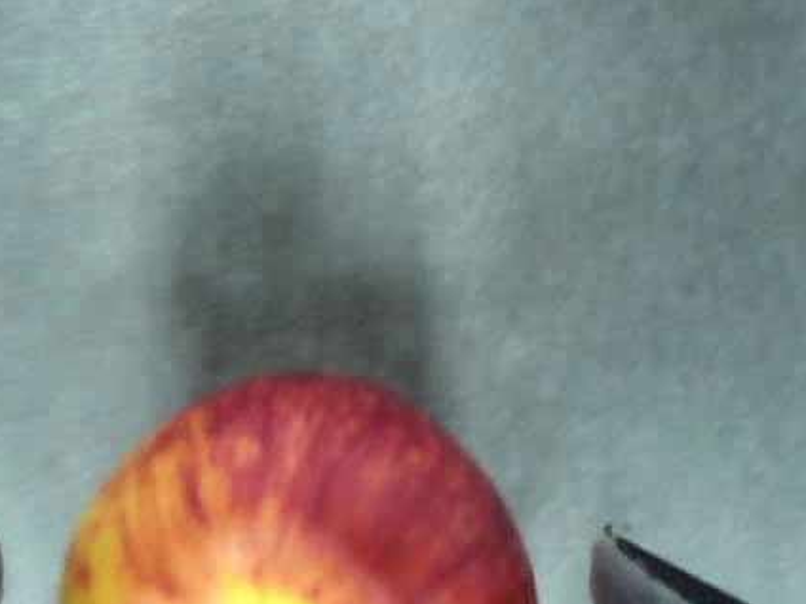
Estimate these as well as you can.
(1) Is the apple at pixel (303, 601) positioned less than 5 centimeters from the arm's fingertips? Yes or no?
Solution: yes
